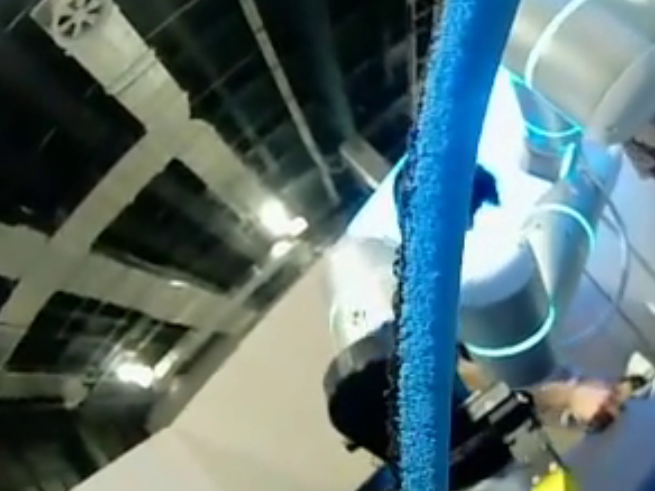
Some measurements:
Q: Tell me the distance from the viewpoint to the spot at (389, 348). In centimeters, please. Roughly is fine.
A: Depth: 26 centimeters.
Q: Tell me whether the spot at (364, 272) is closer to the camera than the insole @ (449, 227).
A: No.
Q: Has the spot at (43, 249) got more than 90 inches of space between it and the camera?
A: Yes.
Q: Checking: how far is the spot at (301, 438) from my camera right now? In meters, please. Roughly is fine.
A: Maybe 2.34 meters.
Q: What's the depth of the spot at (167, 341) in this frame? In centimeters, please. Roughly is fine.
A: Somewhere near 646 centimeters.
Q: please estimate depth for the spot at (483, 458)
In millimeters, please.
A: Estimated at 253 millimeters.
